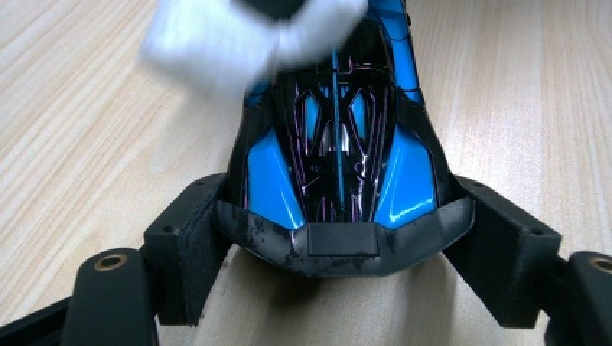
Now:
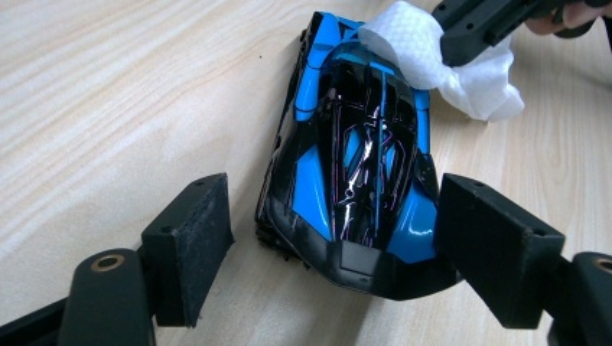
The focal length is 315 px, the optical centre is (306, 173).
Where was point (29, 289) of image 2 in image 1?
hidden
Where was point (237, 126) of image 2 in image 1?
[215, 121]
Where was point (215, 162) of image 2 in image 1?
[199, 163]
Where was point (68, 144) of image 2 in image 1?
[71, 187]
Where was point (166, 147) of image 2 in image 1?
[152, 164]
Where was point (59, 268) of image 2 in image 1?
hidden
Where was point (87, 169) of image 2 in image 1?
[89, 204]
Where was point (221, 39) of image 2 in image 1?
hidden
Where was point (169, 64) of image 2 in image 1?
[143, 84]
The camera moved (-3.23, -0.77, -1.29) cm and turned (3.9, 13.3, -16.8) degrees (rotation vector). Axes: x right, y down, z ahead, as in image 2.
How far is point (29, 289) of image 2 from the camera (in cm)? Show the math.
Match in image 1: hidden, so can't triangulate
Depth by eye ≈ 9.1 cm
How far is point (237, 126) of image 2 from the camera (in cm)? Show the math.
Match in image 1: (215, 121)
Lens distortion: small
Corrected for the turn = (215, 121) rotated by (-3.9, -13.3, 16.8) degrees = (150, 102)
Shift in x = 150 - 237 = -87 px
Pixels from centre = 150 - 306 = -156 px
Depth = (focal length · move right - pixels from centre · move ahead) / shift = (315 · (-3.23) - (-156) · (-1.29)) / (-87) = (-1017.45 - 201.24) / (-87) = -1218.69 / (-87) = 14.0 cm
